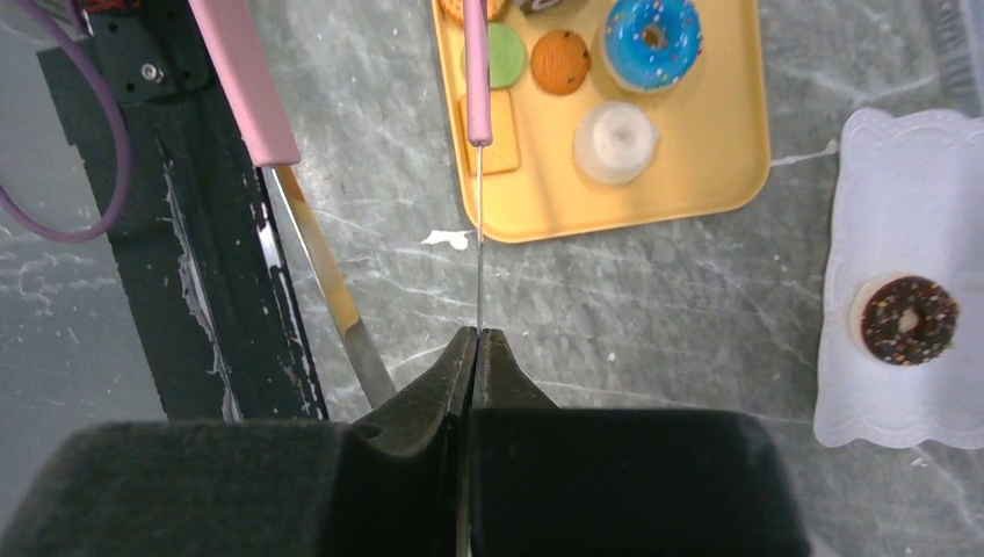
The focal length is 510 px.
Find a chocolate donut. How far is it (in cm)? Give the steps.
Position in the image: (910, 312)
Edges: (909, 276), (909, 364)
Apparent span = 364 - 276 = 88 px
True span ≈ 6.3 cm
Distance from the camera = focal length × true span / apparent span = 510 × 6.3 / 88 = 36.5 cm
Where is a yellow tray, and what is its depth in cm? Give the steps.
Position in the image: (706, 176)
Edges: (515, 121), (767, 121)
Apparent span = 767 - 515 = 252 px
True span ≈ 18.0 cm
Distance from the camera = focal length × true span / apparent span = 510 × 18.0 / 252 = 36.4 cm
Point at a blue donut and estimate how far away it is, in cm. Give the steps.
Position in the image: (646, 66)
Edges: (602, 46), (701, 46)
Apparent span = 701 - 602 = 99 px
True span ≈ 6.6 cm
Distance from the camera = focal length × true span / apparent span = 510 × 6.6 / 99 = 34.0 cm
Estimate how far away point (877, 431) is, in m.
0.377
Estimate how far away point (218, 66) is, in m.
0.121
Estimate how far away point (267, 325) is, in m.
0.377
